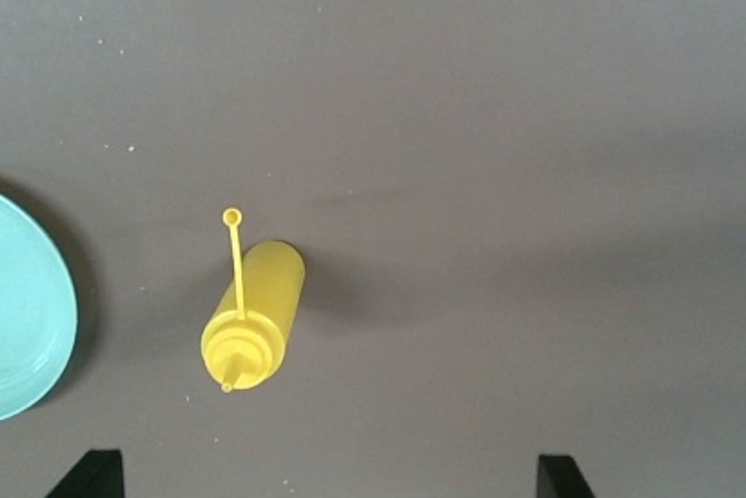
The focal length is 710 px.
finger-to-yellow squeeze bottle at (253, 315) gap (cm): 23.6
